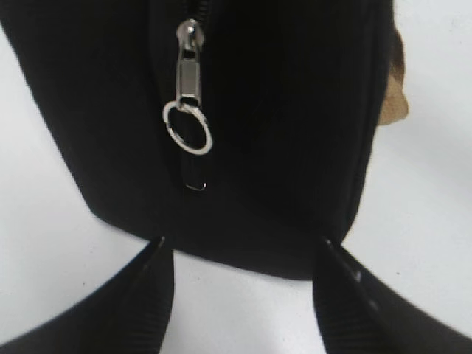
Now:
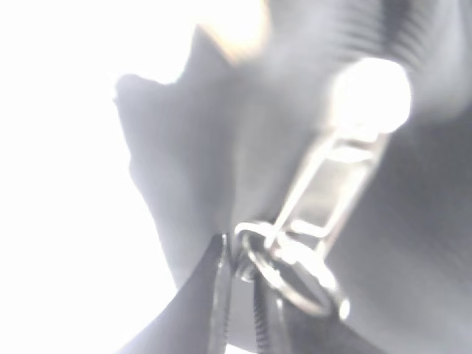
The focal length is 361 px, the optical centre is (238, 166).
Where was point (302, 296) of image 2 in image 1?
on the gripper
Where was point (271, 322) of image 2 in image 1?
on the gripper
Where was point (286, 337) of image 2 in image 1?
on the gripper
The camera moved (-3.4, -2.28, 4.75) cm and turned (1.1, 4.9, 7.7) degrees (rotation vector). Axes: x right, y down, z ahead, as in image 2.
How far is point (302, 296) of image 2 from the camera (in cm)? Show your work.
Match in image 1: it moves with the camera, so can't triangulate
Depth by eye ≈ 8.3 cm
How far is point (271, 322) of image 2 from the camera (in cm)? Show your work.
Match in image 1: it moves with the camera, so can't triangulate
Depth by eye ≈ 7.2 cm
